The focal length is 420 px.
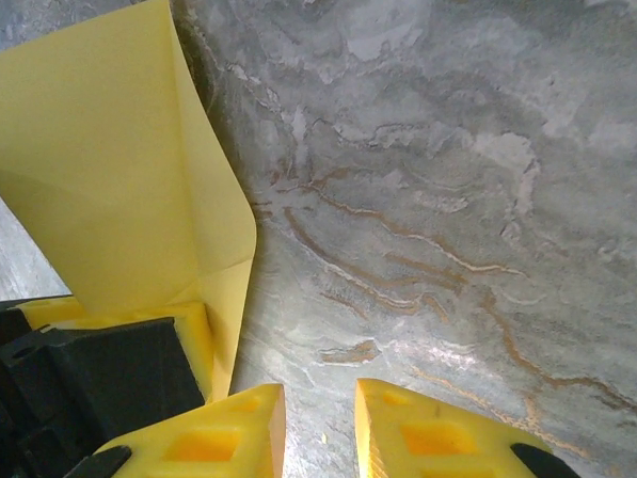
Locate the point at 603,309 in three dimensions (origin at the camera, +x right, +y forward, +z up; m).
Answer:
(0.056, 0.081, -0.014)

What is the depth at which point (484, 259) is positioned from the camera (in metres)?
0.10

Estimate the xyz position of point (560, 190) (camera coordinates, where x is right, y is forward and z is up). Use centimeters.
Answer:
(4.8, 8.2, 1.0)

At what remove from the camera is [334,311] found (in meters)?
0.13

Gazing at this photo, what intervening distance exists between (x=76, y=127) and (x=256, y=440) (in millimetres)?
134

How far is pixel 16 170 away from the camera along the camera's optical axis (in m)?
0.14

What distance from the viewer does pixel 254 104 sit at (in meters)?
0.14

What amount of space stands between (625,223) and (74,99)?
0.17 meters

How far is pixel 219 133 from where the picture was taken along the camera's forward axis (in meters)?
0.15

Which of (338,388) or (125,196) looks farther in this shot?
(125,196)

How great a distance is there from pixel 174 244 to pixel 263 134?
6.2 centimetres

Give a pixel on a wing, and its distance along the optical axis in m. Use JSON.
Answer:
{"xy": [100, 169], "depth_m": 0.153}

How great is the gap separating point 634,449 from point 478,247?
5.0cm

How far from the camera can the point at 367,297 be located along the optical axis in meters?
0.12

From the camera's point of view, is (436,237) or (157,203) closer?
(436,237)

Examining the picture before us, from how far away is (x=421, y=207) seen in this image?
0.339 ft

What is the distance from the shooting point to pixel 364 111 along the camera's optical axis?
109mm
